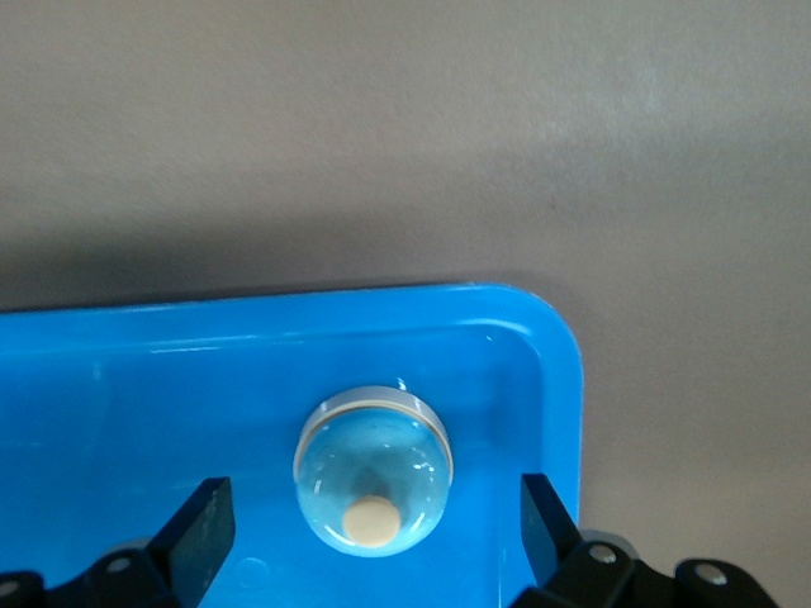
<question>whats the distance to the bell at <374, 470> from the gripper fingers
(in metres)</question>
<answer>0.010 m.</answer>
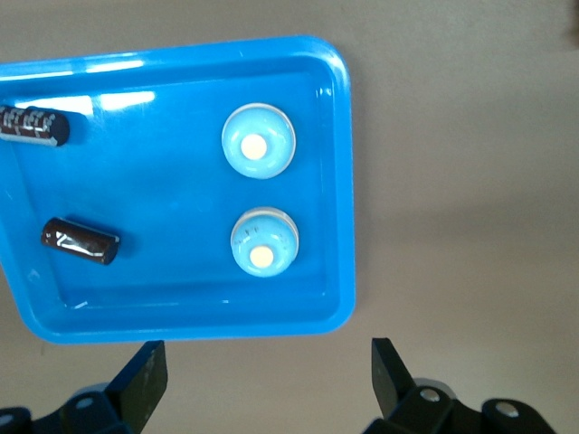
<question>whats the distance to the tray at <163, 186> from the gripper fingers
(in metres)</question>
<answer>0.219 m.</answer>
